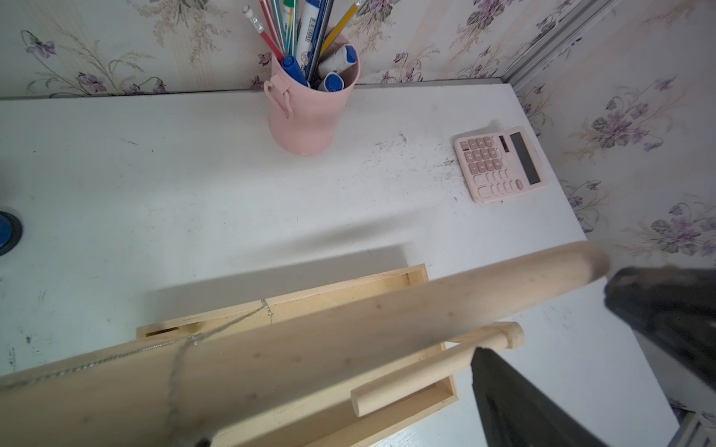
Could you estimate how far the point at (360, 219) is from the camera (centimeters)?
35.4 cm
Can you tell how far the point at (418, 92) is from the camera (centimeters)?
46.9 cm
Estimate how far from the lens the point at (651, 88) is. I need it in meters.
0.440 m
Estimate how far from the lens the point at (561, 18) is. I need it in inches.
19.5 in
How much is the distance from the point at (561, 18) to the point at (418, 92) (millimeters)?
328 mm
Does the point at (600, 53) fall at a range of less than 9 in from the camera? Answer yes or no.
no
